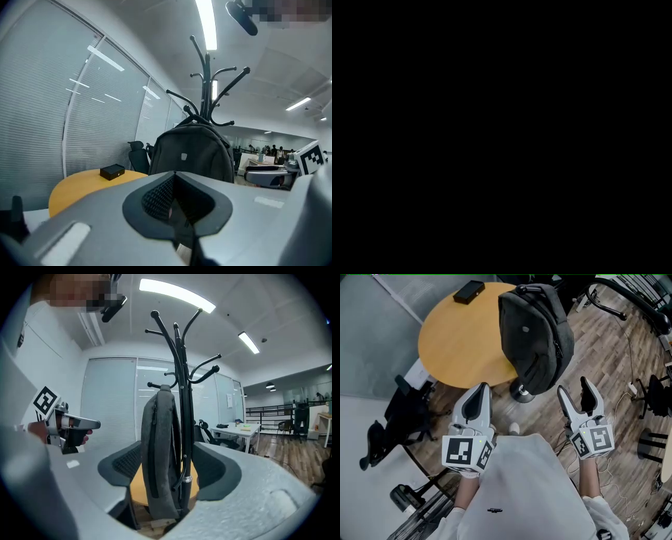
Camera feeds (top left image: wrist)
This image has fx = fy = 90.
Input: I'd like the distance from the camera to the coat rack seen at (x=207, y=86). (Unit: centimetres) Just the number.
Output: 33.8
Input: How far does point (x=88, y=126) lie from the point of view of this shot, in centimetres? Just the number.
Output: 90.4
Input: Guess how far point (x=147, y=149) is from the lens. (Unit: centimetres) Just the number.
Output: 167.6
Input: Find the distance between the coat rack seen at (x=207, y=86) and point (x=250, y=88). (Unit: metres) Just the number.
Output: 3.923
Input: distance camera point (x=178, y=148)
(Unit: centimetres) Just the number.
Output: 28.2
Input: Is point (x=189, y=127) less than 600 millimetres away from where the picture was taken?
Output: Yep
